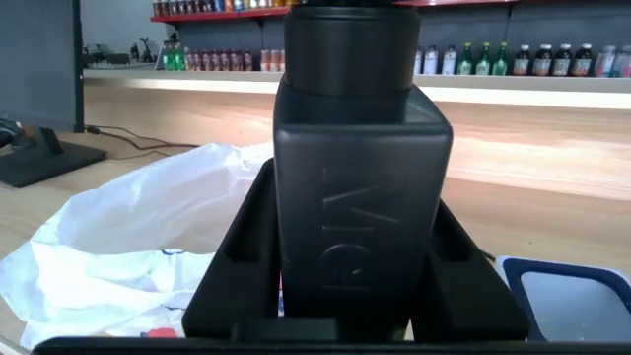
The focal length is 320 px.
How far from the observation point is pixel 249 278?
7.3 centimetres

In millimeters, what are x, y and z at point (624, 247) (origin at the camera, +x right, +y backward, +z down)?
(373, -381, 83)

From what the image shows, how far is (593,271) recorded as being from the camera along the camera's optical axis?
0.33 metres

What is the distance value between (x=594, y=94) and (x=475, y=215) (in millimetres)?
199

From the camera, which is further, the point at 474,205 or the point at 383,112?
the point at 474,205

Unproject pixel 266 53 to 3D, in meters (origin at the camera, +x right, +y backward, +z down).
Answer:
(-0.297, -2.043, -0.793)

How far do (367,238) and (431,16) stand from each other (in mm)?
2069

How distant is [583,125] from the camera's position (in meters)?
0.46

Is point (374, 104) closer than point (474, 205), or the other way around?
point (374, 104)

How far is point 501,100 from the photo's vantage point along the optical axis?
1.359ft

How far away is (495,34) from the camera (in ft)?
5.66

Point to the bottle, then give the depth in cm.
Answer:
[431, 62], 183.0 cm

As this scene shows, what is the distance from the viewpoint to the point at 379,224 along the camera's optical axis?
0.07 meters

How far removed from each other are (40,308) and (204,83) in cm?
47.8

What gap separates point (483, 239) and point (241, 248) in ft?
1.32

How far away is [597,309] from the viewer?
30.0 centimetres

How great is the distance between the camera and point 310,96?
7.1 centimetres

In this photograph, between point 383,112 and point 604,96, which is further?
point 604,96
